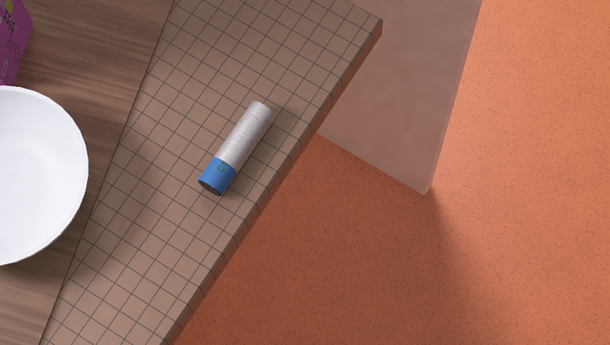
### For this image, determine the depth of the battery at 237,148. (in centimeters) Reply in plain English.
The battery at 237,148 lies at roughly 72 cm from the camera.

### Range to the point at 279,196? (in centimeters) Reply in plain English.
From the lens, the point at 279,196 is about 160 cm away.

### More than 40 cm between the camera and the point at 106,235?
Yes.

### Let me know the depth of the point at 226,179. (in centimeters) Reply in plain English.
From where the picture was taken, the point at 226,179 is about 71 cm away.

### Depth estimate for the point at 333,6, please. (in centimeters) Reply in plain English.
From where the picture was taken, the point at 333,6 is about 77 cm away.

### From the camera, how far is the point at 80,270? (in centimeters) Reply in plain English.
The camera's distance to the point at 80,270 comes out to 71 cm.

### Which lies at the greater depth: the point at 270,254 or the point at 65,213? Reply in plain English.
In this photo, of the point at 270,254 and the point at 65,213, the more distant one is the point at 270,254.

